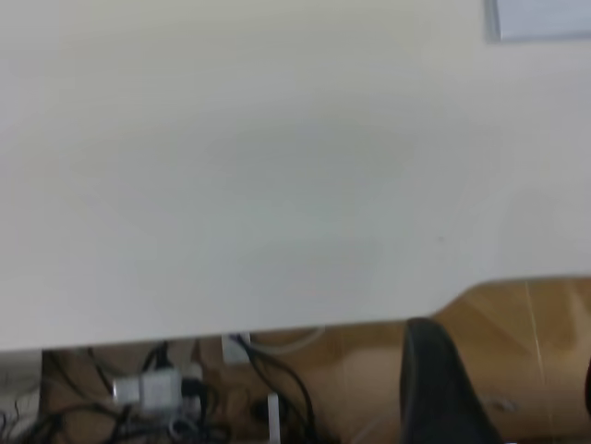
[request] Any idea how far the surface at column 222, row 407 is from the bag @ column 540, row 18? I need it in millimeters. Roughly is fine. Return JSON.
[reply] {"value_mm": 976}
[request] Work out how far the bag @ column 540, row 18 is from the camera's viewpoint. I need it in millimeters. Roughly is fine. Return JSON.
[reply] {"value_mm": 497}
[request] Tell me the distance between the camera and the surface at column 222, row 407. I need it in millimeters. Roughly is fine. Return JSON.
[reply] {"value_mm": 1202}
